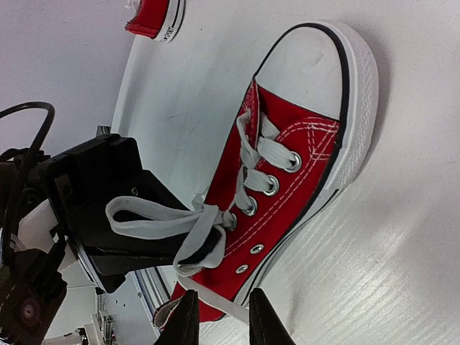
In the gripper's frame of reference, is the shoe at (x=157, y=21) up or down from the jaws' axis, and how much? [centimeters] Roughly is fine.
Up by 15 centimetres.
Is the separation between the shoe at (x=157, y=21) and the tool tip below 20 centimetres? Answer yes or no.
No.
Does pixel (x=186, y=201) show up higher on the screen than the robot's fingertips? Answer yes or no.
Yes.
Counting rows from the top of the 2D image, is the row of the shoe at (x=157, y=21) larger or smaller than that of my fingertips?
Smaller.
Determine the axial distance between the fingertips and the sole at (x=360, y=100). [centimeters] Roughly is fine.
4 centimetres.
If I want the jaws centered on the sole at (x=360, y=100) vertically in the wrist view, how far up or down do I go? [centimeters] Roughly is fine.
Up by 7 centimetres.
